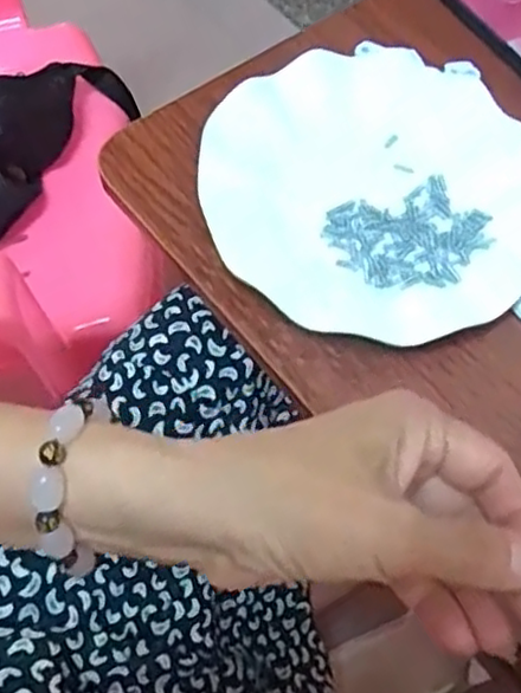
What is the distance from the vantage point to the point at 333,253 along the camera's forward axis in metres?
0.40

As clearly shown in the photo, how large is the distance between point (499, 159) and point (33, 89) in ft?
1.49

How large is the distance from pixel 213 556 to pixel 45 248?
48.8 cm

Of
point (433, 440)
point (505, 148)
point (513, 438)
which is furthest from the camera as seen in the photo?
point (505, 148)

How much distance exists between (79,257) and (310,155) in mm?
329

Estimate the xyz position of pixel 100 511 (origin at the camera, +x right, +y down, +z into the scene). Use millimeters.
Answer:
(-51, 52, 255)

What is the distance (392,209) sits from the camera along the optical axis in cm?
41.0

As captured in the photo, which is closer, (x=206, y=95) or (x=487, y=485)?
(x=487, y=485)

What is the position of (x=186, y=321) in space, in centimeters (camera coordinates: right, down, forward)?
(-4.7, -1.7, 48.7)

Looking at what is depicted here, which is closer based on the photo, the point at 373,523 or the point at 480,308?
the point at 373,523

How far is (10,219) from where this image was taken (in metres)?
0.67

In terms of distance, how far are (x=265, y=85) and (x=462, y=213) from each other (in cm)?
13.5

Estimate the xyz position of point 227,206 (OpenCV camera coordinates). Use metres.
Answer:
(-0.017, -0.073, 0.391)

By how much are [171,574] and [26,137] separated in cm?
41.5

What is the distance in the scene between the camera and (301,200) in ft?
1.35

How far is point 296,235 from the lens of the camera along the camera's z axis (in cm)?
39.8

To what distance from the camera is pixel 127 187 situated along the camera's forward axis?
424 millimetres

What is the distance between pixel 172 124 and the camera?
0.44 metres

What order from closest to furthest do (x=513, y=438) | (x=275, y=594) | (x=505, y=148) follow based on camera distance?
(x=513, y=438) < (x=505, y=148) < (x=275, y=594)

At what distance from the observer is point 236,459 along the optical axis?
249mm

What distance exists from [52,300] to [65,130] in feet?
0.54

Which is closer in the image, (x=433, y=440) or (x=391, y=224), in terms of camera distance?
(x=433, y=440)

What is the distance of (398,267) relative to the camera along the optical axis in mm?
399
